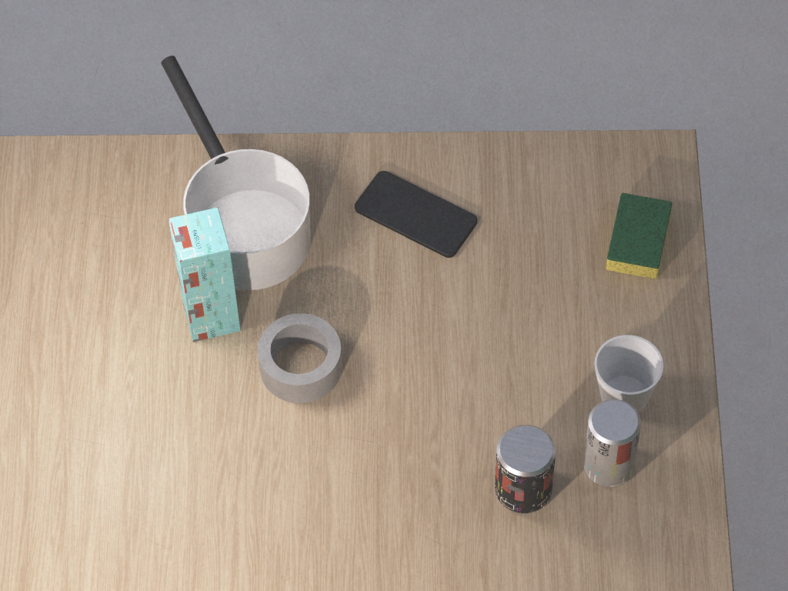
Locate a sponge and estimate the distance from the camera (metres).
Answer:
(639, 235), 3.298 metres

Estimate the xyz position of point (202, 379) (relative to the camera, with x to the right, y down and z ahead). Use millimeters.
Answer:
(-254, 112, 3226)

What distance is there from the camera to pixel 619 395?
10.244ft

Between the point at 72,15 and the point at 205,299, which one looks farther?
the point at 72,15

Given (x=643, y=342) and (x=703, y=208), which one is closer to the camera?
(x=643, y=342)

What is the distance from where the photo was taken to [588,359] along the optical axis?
3.234 metres

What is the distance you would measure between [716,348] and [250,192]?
0.983 metres

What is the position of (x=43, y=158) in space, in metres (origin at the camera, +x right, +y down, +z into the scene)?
(-0.494, -0.194, 3.420)

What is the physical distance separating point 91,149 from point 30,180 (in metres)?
0.097

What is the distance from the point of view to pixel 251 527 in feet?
10.204

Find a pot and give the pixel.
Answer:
(248, 200)

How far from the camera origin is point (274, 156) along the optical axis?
3302 millimetres

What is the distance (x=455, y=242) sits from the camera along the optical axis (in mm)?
3326

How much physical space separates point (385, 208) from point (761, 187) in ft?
3.389

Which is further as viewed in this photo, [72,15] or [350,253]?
[72,15]

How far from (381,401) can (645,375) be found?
34.9cm

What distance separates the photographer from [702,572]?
10.067 feet

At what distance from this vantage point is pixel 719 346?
3.998m

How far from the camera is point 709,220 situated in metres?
4.129
